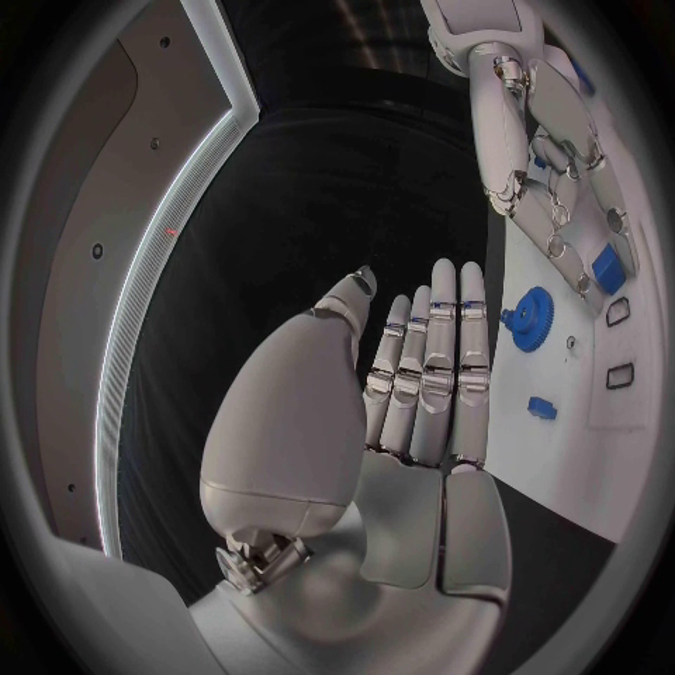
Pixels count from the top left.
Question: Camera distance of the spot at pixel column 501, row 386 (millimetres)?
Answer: 189

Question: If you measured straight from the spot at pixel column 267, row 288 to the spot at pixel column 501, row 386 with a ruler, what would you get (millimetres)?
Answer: 677

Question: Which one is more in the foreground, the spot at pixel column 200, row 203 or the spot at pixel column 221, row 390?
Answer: spot at pixel column 221, row 390

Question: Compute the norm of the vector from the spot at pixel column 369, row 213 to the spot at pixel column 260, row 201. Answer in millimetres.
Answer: 505

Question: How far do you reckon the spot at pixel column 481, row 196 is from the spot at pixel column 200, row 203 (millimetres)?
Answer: 1511

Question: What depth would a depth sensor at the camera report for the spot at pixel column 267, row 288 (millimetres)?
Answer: 644

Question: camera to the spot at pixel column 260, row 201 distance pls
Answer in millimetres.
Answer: 749

